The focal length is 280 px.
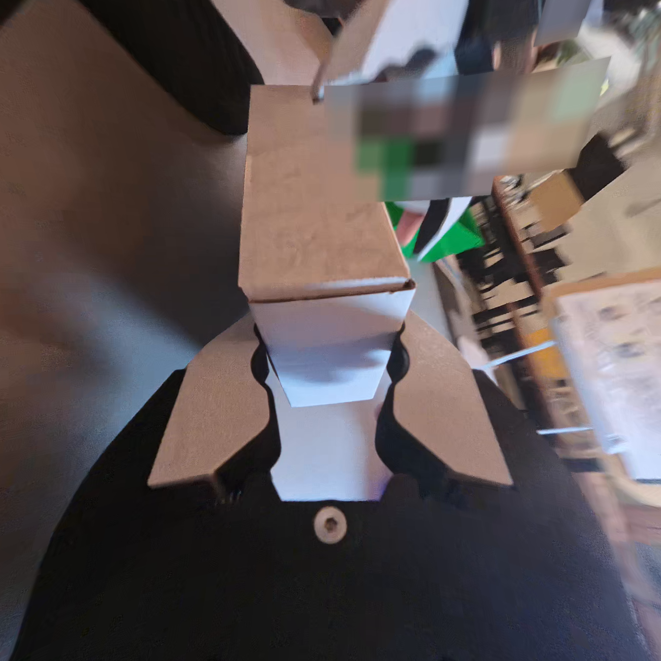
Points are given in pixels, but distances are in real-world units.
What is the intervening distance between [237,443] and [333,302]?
47 mm

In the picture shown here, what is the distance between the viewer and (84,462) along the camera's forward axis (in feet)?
0.371

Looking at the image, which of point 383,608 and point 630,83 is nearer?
point 383,608

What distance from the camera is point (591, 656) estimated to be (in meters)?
0.037

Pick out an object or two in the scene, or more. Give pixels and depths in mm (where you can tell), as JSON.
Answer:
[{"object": "green bin", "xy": [450, 239]}, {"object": "smeared printed sheet", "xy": [615, 375], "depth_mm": 413}]

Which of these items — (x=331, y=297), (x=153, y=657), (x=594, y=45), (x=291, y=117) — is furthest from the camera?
(x=594, y=45)

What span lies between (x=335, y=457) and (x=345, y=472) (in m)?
0.015

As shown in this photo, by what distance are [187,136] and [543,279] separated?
2.020 m

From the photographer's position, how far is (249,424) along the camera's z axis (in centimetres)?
7.2

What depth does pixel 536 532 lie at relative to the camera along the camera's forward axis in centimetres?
5.2

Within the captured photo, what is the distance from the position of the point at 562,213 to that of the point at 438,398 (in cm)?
233.0

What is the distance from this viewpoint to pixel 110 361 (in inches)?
5.11

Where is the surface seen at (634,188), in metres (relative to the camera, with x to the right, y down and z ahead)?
(4.087, -1.903, 3.726)

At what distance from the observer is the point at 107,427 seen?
0.122m

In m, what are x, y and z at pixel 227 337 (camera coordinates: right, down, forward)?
(-0.039, 0.003, 0.106)

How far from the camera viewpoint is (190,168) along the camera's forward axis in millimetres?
199

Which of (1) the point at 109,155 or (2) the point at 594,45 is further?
(2) the point at 594,45

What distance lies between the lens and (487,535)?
4.8 centimetres
